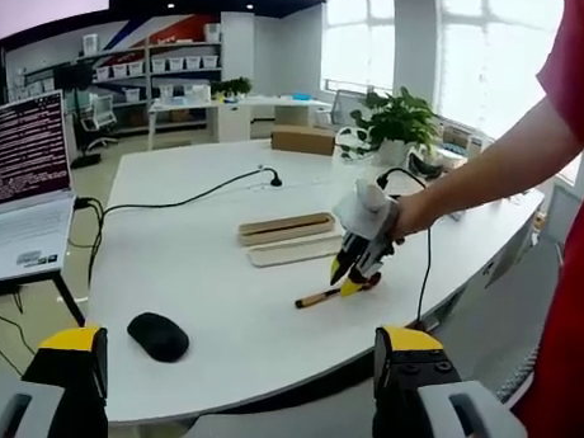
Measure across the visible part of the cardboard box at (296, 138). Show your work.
Physical size ≈ 28.4 cm
Edge pixels: (272, 136), (334, 143)
Apparent size = sqrt((334 - 272)^2 + (143 - 136)^2) = 62 px
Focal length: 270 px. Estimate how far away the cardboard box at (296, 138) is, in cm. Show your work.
Depth = focal length * physical size / apparent size = 270 * 28.4 / 62 = 123.7 cm
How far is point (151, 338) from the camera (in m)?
0.333
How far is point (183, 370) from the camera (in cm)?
32.0
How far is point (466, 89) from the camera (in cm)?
187.1
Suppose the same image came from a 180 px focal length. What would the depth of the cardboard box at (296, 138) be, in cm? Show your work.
Depth = focal length * physical size / apparent size = 180 * 28.4 / 62 = 82.5 cm
